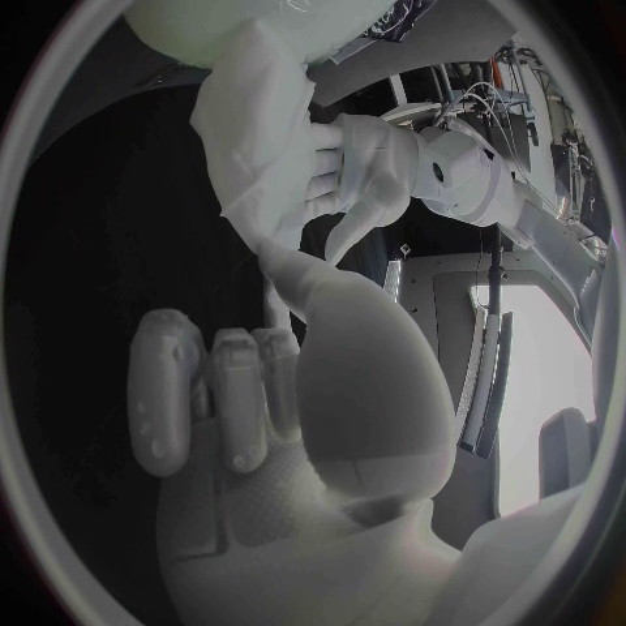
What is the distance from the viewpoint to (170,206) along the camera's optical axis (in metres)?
0.371

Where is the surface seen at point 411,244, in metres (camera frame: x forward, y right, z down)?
(2.652, 1.799, -0.955)

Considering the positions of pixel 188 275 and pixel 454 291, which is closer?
pixel 188 275

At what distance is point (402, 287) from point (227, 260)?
254.8cm

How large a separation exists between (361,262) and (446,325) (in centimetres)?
117.7

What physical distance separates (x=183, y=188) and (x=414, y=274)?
2943 millimetres

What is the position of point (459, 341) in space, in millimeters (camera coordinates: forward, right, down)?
(1447, 1618, 240)

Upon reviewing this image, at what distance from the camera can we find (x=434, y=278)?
218.5cm

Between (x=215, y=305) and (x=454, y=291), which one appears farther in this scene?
(x=454, y=291)

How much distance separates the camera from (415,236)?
2.545 m

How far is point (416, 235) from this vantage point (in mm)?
2515

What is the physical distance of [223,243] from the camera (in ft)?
1.757

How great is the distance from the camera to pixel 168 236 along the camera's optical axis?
38.2cm

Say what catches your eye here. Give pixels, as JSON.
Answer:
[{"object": "balloon", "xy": [248, 21]}, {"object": "mask", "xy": [261, 132]}]

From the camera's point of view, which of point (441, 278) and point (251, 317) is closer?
point (251, 317)

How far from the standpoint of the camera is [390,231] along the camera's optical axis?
2.708 meters

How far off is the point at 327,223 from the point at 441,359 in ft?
5.063

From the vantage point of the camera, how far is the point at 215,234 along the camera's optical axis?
50.8cm
